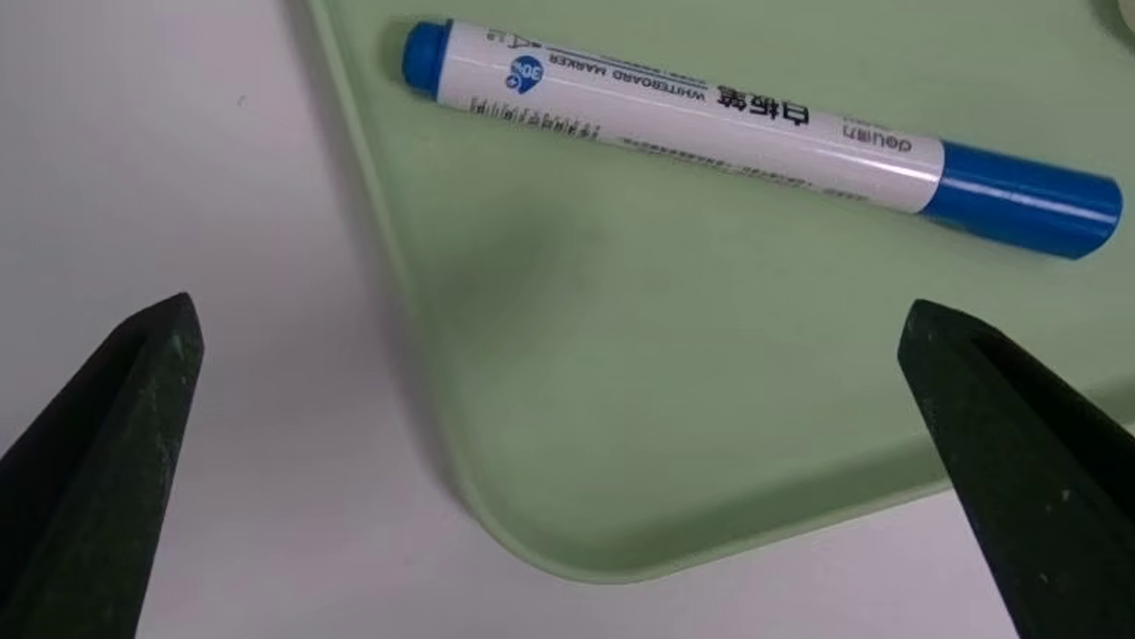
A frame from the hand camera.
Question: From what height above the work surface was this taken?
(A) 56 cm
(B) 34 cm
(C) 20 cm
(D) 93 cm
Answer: C

